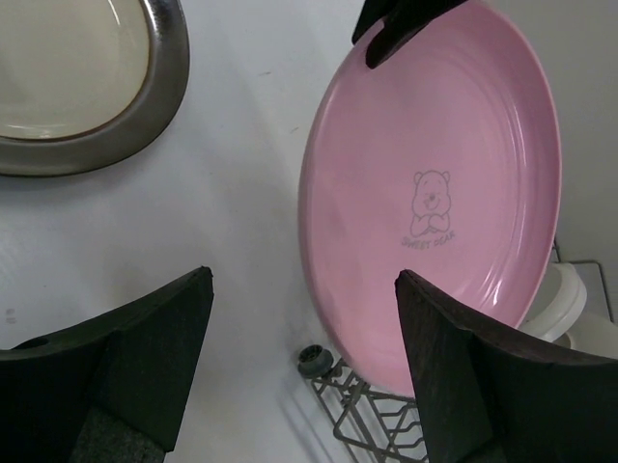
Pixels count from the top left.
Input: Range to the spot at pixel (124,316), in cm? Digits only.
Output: 9.3
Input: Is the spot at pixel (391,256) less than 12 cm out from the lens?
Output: No.
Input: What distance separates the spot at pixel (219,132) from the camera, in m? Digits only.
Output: 0.345
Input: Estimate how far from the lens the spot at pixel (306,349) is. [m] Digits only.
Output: 0.375
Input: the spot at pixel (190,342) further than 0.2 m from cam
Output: No.
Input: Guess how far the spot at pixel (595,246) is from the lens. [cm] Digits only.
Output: 58.7
